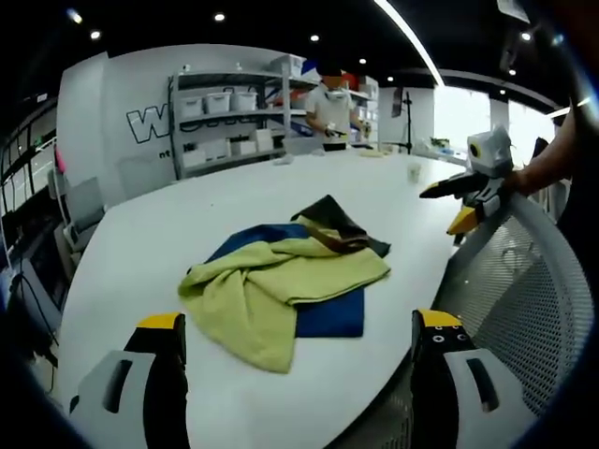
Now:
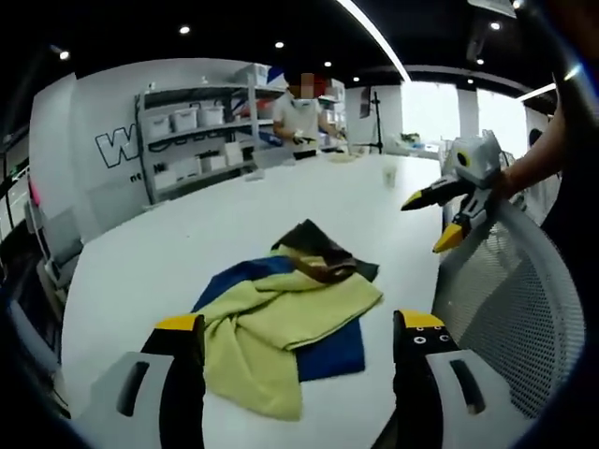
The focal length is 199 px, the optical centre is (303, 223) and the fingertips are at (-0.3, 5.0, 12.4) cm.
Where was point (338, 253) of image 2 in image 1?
[353, 230]
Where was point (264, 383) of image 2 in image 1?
[260, 333]
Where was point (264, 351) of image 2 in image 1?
[267, 303]
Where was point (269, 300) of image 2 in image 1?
[281, 261]
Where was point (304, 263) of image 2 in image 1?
[320, 233]
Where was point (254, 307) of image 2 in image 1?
[265, 264]
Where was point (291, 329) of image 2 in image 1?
[297, 288]
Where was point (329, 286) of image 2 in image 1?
[341, 256]
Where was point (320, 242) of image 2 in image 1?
[337, 217]
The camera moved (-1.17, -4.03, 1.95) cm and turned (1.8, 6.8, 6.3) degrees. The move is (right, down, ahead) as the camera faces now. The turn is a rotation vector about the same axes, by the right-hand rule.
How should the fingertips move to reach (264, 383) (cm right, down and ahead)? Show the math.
Same point in image 1: (260, 333)
Lens distortion: too large to triangulate
Depth by eye ≈ 15.5 cm
Right of the camera ≈ -4.1 cm
Down from the camera ≈ 16.9 cm
From the fingertips = (right, down, depth) - fingertips = (-4.1, 16.9, 15.5) - (-0.3, 5.0, 12.4) = (-3.8, 11.9, 3.1) cm
Would the fingertips close on that exact spot? no
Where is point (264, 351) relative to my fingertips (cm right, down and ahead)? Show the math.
Same point in image 1: (267, 303)
Lens distortion: too large to triangulate
Depth by eye ≈ 19.5 cm
Right of the camera ≈ -4.6 cm
Down from the camera ≈ 15.0 cm
From the fingertips = (right, down, depth) - fingertips = (-4.6, 15.0, 19.5) - (-0.3, 5.0, 12.4) = (-4.3, 10.0, 7.1) cm
Would the fingertips close on that exact spot? no
